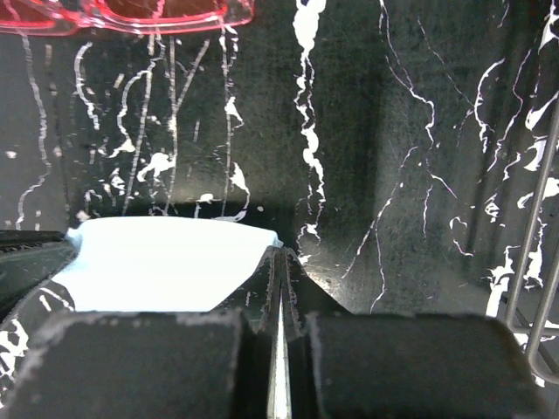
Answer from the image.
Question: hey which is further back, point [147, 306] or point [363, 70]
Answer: point [147, 306]

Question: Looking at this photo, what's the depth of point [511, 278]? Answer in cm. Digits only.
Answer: 17.5

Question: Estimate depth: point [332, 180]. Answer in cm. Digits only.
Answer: 17.0

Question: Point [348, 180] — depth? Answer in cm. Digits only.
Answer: 16.9

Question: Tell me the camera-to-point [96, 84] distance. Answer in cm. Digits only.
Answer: 16.7

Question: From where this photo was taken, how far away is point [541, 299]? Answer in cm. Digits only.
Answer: 17.6

